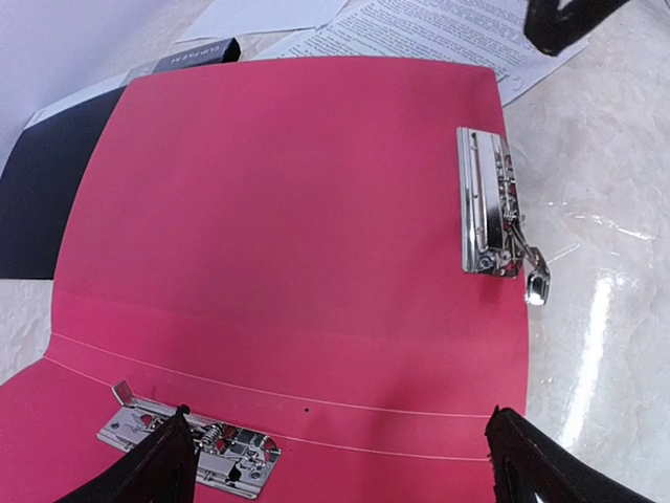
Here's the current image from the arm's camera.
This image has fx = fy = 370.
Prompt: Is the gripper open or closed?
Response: The gripper is open.

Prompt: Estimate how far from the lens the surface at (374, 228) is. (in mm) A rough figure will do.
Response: Close to 193mm.

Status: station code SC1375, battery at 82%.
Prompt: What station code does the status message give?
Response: The station code is SC1375.

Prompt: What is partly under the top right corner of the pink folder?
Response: A white printed sheet

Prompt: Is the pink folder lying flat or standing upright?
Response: Lying flat

